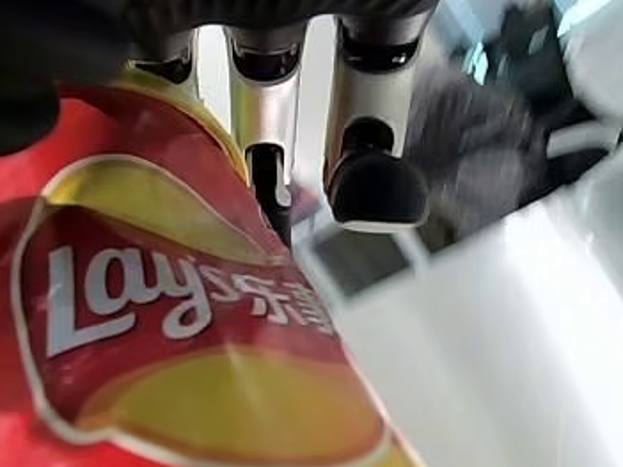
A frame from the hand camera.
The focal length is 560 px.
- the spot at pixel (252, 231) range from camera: 4 inches.
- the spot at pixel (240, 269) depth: 4 inches.
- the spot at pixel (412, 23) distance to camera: 4 inches.
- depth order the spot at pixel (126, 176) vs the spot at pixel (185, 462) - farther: The spot at pixel (126, 176).
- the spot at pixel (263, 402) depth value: 3 inches.
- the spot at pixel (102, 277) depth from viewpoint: 3 inches.
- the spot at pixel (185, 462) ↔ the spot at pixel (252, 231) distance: 2 inches.
